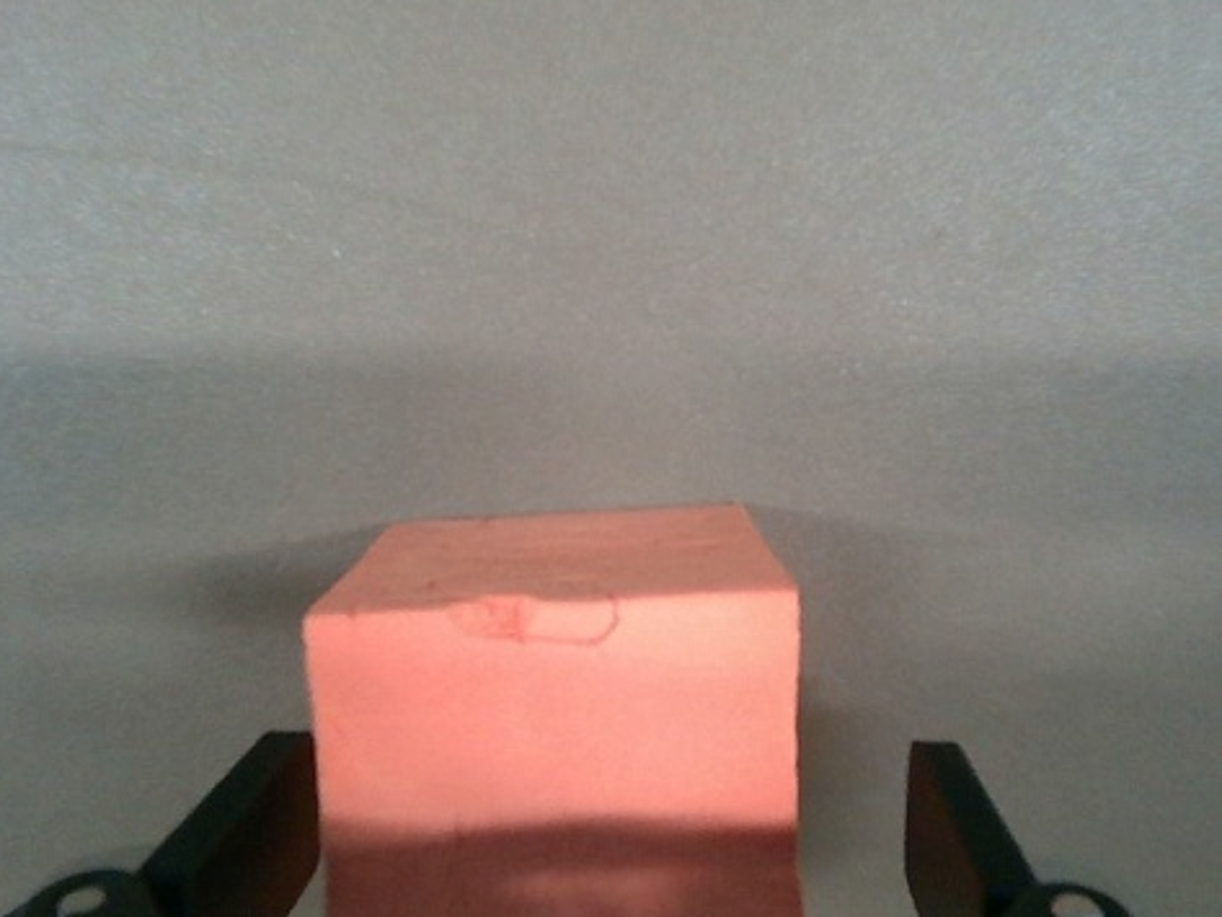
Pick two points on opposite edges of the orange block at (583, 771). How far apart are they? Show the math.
True size ≈ 5.8 cm
Edges: (319, 778), (800, 766)
Size in pixels = √((800 − 319)² + (778 − 766)²) = 481 px
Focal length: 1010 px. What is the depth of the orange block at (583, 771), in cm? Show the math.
Depth = focal length × true size / size in pixels = 1010 × 5.8 / 481 = 12.2 cm
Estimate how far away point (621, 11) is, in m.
0.17
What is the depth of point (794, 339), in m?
0.17
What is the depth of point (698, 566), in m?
0.13
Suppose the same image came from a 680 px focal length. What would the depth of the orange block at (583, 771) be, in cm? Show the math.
Depth = focal length × true size / size in pixels = 680 × 5.8 / 481 = 8.2 cm
